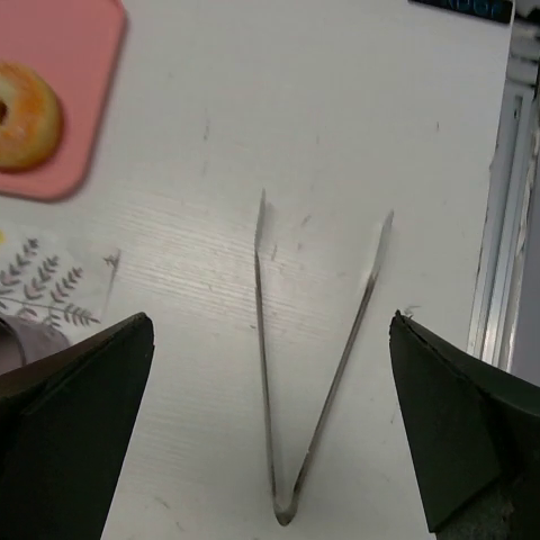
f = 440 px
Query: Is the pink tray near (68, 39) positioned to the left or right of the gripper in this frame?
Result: Going by the photo, left.
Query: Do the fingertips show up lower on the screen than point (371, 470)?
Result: No.
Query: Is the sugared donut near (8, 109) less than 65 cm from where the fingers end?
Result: Yes.
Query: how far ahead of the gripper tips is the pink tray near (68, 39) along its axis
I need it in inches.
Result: Close to 14.2 in.
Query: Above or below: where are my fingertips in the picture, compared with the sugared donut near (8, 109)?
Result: The fingertips appear below the sugared donut near (8, 109) in the picture.
